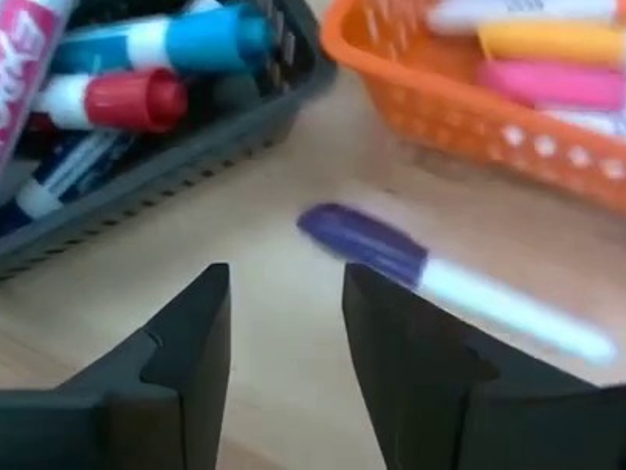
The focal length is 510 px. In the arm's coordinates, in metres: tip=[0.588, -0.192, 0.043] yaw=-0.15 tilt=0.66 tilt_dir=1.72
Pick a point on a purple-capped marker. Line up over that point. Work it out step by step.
Purple-capped marker: at (447, 284)
Spot straight below the gripper: (309, 293)
Gap right in the picture ≈ 0.039 m
Gap up in the picture ≈ 0.001 m
Picture right, in the arm's axes = (cos(yaw), sin(yaw)) = (cos(-0.15), sin(-0.15)) = (0.989, -0.149)
Picture up, in the arm's axes = (-sin(yaw), cos(yaw)) = (0.149, 0.989)
Move = gap right × picture right + gap up × picture up = 0.039 × (0.989, -0.149) + 0.001 × (0.149, 0.989) = (0.039, -0.005) m
Goal = tip + move = (0.588, -0.192) + (0.039, -0.005) = (0.627, -0.197) m
Distance to move = √(0.039² + (-0.005)²) = 0.039 m
Lined up before the move (within 0.02 m)? 0.039 ≥ 0.02, so no
